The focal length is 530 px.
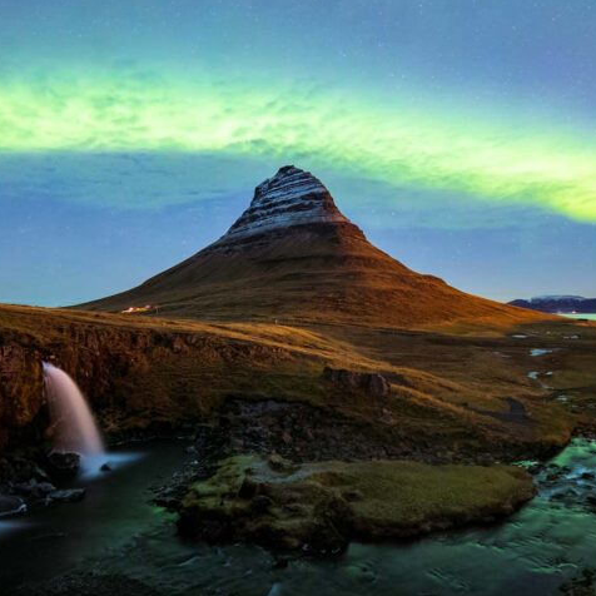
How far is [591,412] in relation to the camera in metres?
57.6

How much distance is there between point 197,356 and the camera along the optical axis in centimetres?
5708

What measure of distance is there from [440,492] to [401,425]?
547 inches

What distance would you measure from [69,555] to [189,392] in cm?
2631

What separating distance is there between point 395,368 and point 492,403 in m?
16.5

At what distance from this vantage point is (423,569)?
22.7 metres

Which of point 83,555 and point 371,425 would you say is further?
point 371,425

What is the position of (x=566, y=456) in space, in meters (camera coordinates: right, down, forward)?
(21.10, 12.48, 41.03)

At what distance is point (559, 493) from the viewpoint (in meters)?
32.0

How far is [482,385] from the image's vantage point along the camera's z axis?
66.9m

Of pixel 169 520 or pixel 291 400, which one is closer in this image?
pixel 169 520

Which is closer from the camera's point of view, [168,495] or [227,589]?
[227,589]

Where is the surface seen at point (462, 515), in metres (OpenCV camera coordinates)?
(8.74, 11.55, 27.67)

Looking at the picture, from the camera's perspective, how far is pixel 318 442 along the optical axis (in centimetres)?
4057

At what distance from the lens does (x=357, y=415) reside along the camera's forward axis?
1777 inches

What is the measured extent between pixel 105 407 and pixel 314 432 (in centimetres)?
1877

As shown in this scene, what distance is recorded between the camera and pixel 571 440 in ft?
149

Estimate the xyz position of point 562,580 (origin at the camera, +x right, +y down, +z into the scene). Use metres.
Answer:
(10.97, 11.71, 21.40)

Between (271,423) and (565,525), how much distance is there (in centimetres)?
2351

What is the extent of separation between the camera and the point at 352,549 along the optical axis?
24613 millimetres

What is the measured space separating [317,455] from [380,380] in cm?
1392

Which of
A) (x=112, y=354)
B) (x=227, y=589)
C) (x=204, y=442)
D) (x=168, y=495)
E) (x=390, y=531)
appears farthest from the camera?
(x=112, y=354)

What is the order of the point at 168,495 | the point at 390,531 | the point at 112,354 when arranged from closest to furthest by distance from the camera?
the point at 390,531 → the point at 168,495 → the point at 112,354
